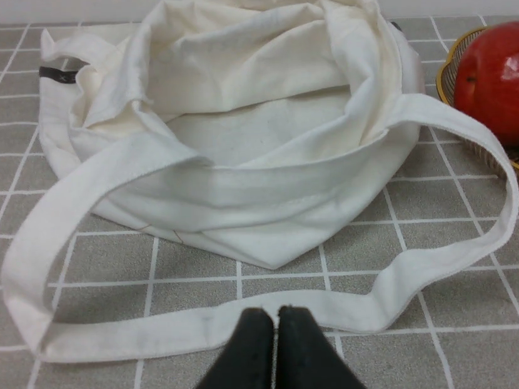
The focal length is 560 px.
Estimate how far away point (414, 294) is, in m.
0.273
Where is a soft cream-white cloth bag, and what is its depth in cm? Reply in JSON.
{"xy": [229, 131], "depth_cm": 40.7}
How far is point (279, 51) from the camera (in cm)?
40.1
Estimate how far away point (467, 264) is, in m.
0.278
